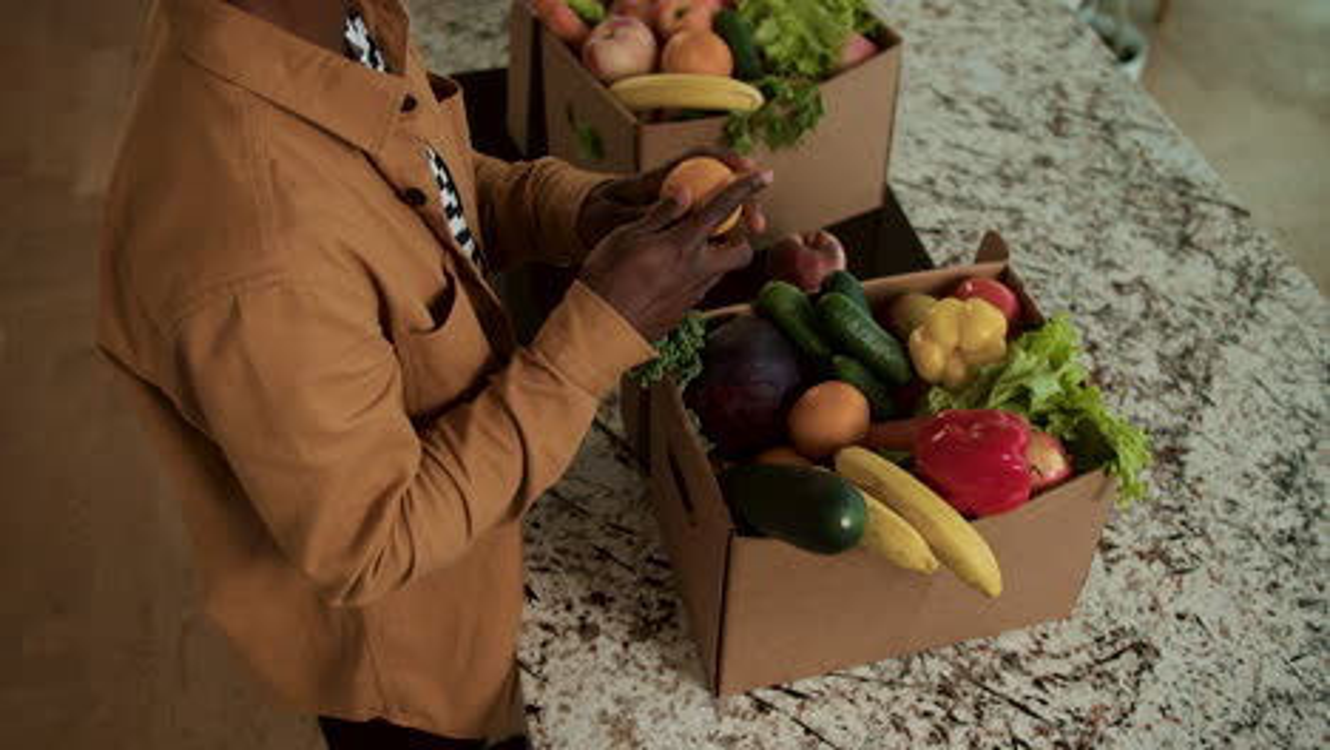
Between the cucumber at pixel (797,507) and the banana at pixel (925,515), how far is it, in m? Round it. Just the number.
0.1
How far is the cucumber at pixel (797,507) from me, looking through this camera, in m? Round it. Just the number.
1.4
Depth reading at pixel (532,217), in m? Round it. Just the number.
1.7
